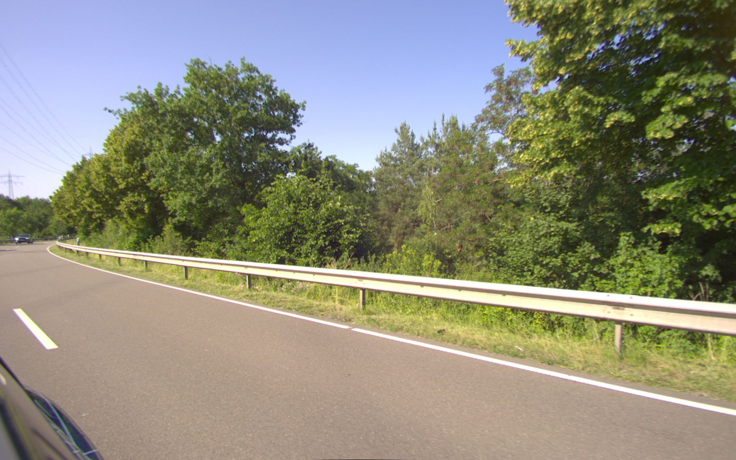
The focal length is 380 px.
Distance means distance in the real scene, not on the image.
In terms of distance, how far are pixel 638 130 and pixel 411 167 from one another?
23890 mm

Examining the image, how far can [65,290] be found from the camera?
10.8 meters

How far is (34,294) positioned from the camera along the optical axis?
32.4 feet

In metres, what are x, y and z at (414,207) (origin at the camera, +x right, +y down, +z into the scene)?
(3.95, -1.52, 29.00)

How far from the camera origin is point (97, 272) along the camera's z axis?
16.1 m

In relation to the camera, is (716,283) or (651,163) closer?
(716,283)

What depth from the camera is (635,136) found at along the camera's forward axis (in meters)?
7.62

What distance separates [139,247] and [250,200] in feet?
42.6

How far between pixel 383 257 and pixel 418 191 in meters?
16.5

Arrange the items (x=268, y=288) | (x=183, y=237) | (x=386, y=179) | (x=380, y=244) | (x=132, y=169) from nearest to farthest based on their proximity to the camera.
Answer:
1. (x=268, y=288)
2. (x=380, y=244)
3. (x=132, y=169)
4. (x=183, y=237)
5. (x=386, y=179)

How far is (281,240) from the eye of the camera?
44.4 feet

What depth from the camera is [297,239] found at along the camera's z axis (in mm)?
13484

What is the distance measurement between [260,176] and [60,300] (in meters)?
11.7

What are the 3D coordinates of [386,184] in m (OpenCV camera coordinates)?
(1.98, -3.52, 31.24)

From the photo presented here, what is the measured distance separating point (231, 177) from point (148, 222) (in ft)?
45.2

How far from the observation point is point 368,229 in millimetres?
14092

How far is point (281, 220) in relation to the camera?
508 inches

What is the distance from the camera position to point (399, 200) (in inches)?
1196

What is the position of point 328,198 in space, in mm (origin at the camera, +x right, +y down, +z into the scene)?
(-1230, -1075, 13937)

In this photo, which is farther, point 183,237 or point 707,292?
point 183,237

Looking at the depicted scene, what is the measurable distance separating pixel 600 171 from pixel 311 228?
8.76 m

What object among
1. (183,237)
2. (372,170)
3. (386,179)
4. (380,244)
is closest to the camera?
(380,244)
